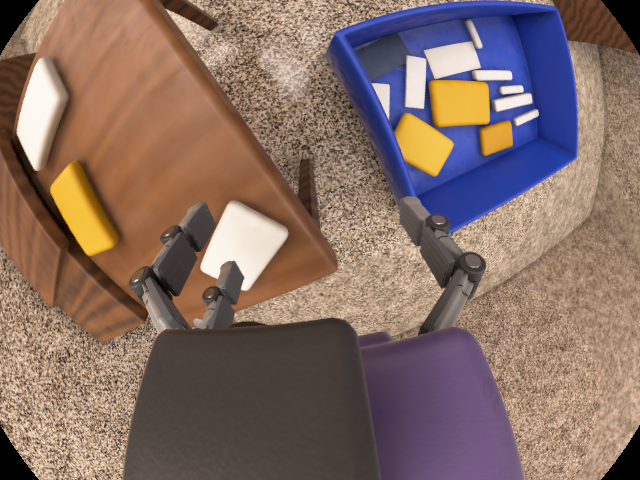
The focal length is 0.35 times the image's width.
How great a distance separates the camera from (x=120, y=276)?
0.876ft

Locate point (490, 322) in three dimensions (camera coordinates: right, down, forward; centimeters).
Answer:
(97.7, 47.3, 95.3)

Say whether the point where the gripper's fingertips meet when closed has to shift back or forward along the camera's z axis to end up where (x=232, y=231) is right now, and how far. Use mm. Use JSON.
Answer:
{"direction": "forward", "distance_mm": 57}

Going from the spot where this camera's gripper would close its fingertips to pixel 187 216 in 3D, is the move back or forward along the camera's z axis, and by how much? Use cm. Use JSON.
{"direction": "back", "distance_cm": 3.4}

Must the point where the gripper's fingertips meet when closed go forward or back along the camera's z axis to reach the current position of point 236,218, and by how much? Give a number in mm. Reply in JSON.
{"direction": "forward", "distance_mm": 49}

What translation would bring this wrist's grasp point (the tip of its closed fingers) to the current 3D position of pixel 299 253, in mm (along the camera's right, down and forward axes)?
(-16, 25, 103)

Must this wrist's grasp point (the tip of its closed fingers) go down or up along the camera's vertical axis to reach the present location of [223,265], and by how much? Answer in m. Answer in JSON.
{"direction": "down", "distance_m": 0.029}

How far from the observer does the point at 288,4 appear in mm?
327

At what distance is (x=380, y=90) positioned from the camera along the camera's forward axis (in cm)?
46.7

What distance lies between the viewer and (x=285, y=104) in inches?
19.75

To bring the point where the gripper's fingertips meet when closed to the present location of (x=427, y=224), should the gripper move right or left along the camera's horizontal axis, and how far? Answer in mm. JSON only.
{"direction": "right", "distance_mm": 68}

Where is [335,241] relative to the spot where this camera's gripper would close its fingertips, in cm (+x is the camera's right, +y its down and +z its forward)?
(6.2, 1.5, 62.6)

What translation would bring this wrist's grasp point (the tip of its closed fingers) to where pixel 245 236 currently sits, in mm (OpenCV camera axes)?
(-68, 6, 62)

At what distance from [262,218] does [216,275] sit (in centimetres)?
10.0

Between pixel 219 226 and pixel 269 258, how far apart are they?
6.4cm

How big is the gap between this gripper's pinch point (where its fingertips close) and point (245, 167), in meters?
0.093

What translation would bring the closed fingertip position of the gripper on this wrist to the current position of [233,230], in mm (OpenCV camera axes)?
(-79, 0, 57)

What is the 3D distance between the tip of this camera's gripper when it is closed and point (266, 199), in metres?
0.081

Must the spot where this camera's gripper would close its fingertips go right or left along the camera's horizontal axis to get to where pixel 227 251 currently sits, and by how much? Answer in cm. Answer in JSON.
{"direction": "left", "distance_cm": 9.2}

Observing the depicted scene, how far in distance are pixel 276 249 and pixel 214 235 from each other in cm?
6.8
